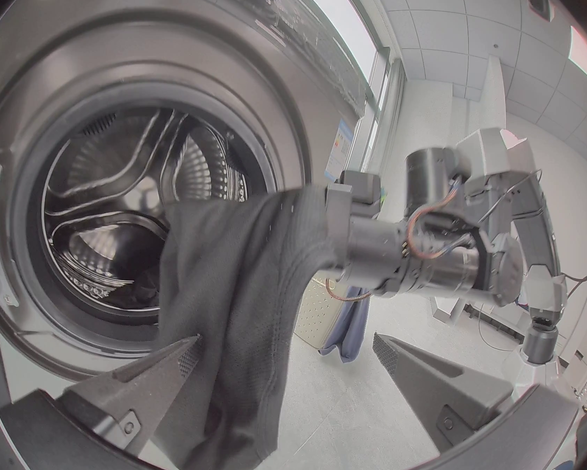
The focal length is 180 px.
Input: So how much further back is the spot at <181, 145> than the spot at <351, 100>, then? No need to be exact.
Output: 9 cm
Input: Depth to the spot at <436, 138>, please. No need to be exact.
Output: 174 cm
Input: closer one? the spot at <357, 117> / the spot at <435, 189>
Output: the spot at <435, 189>
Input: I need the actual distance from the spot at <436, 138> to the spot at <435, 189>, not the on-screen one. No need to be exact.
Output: 258 cm
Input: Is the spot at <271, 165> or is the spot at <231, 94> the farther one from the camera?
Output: the spot at <271, 165>
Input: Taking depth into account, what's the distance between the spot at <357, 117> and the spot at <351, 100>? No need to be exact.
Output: 5 cm
